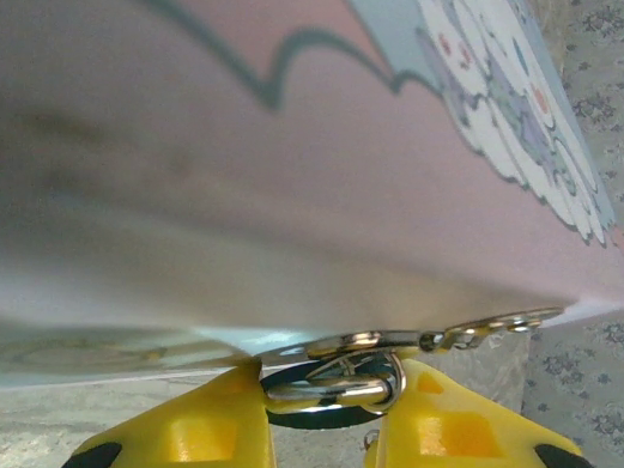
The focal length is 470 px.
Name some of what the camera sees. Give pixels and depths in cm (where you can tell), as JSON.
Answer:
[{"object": "padlock", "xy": [331, 386], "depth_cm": 7.6}, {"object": "small metal ring fitting", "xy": [492, 322]}, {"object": "pink-and-blue picture tin", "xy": [288, 171]}]

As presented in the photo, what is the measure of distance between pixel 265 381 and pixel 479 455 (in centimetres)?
3.7

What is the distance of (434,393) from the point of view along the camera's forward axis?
7.5 cm

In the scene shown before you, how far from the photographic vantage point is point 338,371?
7.9 cm

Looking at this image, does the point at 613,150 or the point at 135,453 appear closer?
the point at 135,453

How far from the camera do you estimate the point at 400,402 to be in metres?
0.075

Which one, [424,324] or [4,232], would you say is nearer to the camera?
[4,232]

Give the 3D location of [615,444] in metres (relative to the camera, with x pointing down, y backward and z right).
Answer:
(0.262, -0.581, 0.377)

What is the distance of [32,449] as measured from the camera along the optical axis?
0.131 m

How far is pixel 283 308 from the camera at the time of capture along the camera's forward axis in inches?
2.28

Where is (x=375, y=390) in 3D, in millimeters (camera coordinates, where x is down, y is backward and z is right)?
(25, -74, 10)

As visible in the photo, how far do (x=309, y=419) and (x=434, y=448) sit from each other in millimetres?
19

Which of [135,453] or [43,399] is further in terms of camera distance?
[43,399]

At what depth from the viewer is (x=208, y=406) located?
0.241 feet

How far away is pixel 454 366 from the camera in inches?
15.00

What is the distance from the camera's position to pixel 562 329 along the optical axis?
620 millimetres

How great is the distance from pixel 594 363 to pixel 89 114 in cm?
70.0
